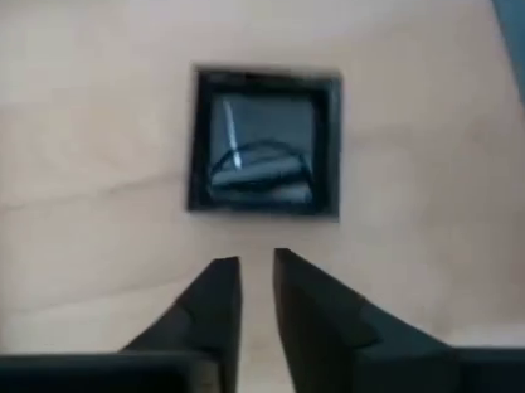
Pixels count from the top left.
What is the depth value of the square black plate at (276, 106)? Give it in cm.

18.1 centimetres.

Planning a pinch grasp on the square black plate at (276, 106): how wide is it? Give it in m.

0.064 metres.

